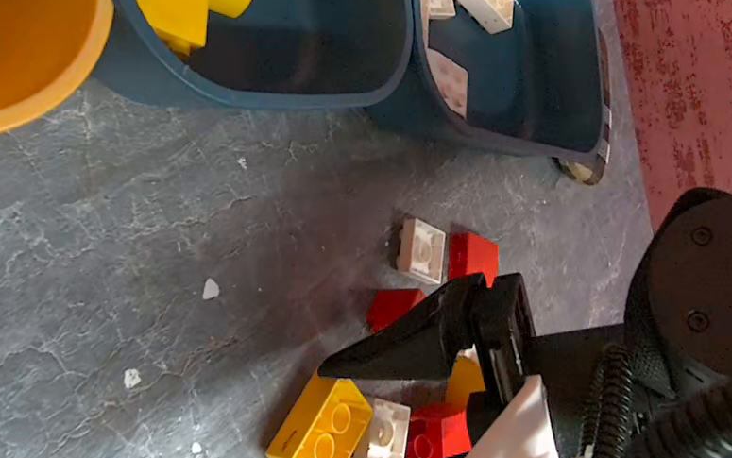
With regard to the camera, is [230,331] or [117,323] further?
[230,331]

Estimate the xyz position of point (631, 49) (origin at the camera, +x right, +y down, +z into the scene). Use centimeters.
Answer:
(34.3, -21.7, 78.6)

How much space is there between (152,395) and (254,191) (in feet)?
0.323

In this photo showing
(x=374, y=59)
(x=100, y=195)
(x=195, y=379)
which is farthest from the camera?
(x=374, y=59)

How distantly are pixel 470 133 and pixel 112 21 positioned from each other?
200 millimetres

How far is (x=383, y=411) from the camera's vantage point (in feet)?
1.210

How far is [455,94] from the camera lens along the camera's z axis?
1.400ft

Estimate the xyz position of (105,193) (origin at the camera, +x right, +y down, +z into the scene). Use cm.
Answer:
(-10.6, -1.5, 26.9)

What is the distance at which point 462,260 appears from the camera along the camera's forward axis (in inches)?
17.11

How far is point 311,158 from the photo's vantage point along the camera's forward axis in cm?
35.3

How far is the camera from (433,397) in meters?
0.418

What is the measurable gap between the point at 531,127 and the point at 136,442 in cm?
37.7

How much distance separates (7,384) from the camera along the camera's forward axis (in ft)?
0.791

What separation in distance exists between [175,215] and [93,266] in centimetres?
4.1

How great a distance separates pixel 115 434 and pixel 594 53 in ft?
1.403

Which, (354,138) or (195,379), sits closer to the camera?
(195,379)

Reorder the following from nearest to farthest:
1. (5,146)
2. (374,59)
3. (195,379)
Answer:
1. (5,146)
2. (195,379)
3. (374,59)

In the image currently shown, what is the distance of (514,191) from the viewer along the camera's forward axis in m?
0.515

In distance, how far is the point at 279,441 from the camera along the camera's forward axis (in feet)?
1.047

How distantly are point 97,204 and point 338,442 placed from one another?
0.160 m

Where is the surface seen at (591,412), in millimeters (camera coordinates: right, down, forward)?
(85, 63, 242)

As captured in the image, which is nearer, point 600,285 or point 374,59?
point 374,59

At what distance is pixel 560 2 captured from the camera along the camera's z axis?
0.511m
